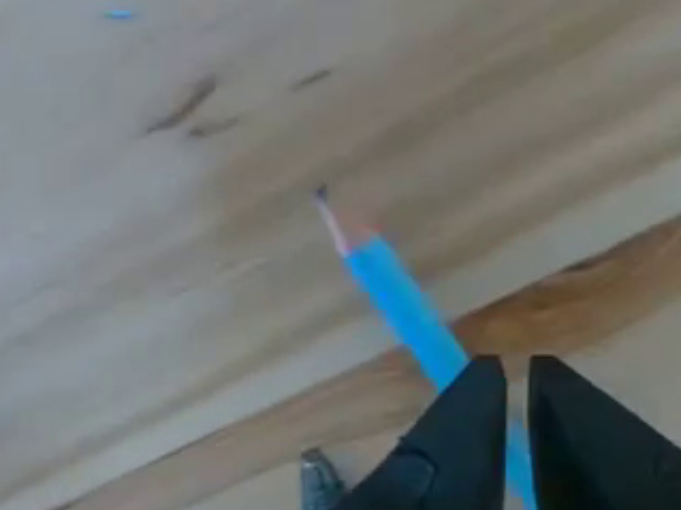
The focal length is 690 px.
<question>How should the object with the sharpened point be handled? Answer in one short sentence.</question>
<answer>Grip it gently by its shaft and keep the point from pressing against anything, so it doesn't snap.</answer>
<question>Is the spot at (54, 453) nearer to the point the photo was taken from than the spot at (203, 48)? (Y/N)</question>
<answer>N</answer>
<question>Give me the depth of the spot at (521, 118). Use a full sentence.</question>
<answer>The estimated depth of the spot at (521, 118) from the camera is 100mm.</answer>
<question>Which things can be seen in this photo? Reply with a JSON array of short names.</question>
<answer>["blue pencil", "black gripper fingers", "wooden surface", "grey tip of an object at the bottom edge", "small blue mark or object near the top"]</answer>
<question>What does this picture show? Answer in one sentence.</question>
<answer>A dark gripper reaches over a wooden surface, with a bright blue pencil between its fingers and its sharpened tip pointing away.</answer>
